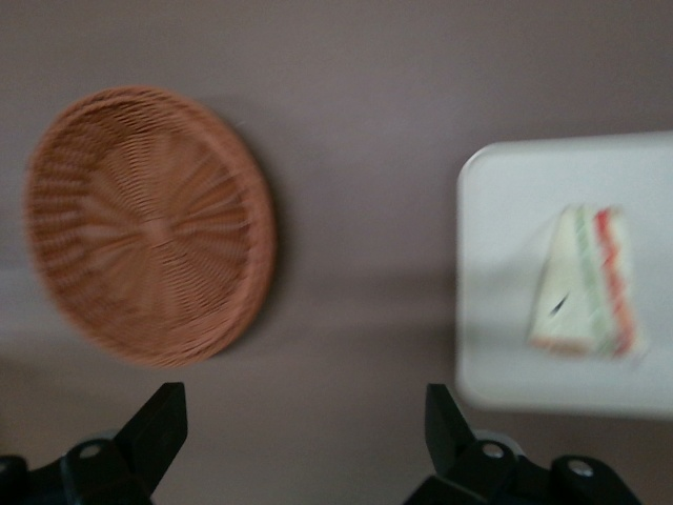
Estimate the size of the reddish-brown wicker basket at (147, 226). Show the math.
Real span ~ 29.1 cm
Edge pixels: (133, 87), (168, 365)
Span in the image = sqrt((168 - 133)**2 + (365 - 87)**2) = 280 px
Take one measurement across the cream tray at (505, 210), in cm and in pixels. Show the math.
Real span ~ 27.3 cm
Edge pixels: (564, 140), (564, 411)
Span in the image = 411 - 140 = 271 px
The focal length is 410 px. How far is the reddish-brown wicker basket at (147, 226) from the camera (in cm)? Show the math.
Distance = focal length * real span / span in the image = 410 * 29.1 / 280 = 42.6 cm
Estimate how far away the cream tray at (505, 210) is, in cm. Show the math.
Distance = focal length * real span / span in the image = 410 * 27.3 / 271 = 41.3 cm
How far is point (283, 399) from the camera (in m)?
0.480
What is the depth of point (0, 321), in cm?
53.8
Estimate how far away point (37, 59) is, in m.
0.467
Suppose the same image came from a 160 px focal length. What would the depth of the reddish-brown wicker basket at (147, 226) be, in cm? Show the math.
Distance = focal length * real span / span in the image = 160 * 29.1 / 280 = 16.6 cm
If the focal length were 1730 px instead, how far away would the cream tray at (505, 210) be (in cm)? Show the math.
Distance = focal length * real span / span in the image = 1730 * 27.3 / 271 = 174.3 cm
